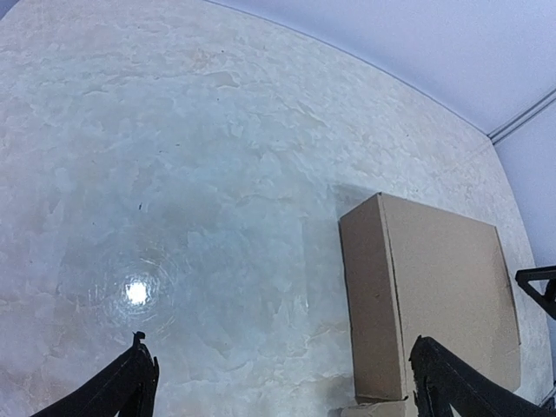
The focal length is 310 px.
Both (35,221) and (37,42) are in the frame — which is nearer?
(35,221)

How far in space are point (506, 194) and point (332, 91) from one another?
0.54m

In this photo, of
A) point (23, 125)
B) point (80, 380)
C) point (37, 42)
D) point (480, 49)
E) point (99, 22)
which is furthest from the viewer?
point (480, 49)

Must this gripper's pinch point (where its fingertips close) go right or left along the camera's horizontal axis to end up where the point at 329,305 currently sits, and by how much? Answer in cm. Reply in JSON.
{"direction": "right", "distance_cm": 4.6}

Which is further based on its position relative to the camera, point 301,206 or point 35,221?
point 301,206

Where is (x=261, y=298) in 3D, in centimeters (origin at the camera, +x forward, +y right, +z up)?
(24.7, -1.5, -7.4)

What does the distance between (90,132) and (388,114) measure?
0.44 m

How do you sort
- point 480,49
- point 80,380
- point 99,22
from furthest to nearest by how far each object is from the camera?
point 480,49 > point 99,22 > point 80,380

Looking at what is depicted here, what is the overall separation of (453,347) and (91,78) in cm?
45.0

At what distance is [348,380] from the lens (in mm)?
246

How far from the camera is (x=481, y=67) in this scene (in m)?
0.56

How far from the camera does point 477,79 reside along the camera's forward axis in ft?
1.94

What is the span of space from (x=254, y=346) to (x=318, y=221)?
0.14 meters

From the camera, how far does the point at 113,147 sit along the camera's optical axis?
0.801 ft

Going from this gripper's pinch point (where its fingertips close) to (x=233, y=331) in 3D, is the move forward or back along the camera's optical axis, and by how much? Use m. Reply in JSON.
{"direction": "forward", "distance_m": 0.131}

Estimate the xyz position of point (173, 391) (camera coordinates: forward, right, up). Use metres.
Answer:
(0.184, -0.076, -0.130)

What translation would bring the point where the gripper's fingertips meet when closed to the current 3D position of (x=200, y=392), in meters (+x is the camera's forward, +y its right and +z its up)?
(0.098, -0.059, -0.083)

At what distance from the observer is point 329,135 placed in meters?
0.38

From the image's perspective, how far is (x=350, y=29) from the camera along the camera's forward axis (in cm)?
50.3

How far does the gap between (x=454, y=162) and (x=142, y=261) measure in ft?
1.84

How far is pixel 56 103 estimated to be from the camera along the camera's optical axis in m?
0.23

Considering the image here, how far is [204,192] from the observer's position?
26.7 cm

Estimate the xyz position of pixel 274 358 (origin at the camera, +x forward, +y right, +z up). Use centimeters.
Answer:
(22.9, -0.4, -12.1)

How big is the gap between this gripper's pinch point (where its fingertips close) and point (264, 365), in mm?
149

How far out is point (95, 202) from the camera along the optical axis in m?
0.22

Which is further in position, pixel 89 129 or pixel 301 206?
pixel 301 206

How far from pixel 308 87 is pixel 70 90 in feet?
1.00
